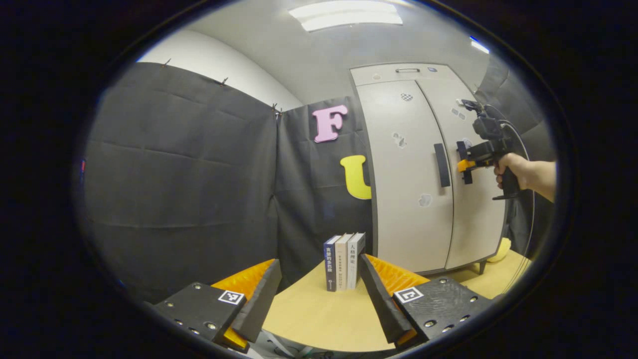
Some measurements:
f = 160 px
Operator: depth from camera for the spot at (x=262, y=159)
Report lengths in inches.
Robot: Roughly 44.0 inches.
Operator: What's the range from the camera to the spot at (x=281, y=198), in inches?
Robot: It's 45.7 inches away.
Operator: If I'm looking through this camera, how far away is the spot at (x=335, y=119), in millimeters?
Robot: About 1151 millimeters.
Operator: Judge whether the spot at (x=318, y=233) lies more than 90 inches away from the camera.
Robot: No
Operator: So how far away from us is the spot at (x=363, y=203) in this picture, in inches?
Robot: 39.5 inches or so.
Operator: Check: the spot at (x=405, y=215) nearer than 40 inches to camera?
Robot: Yes
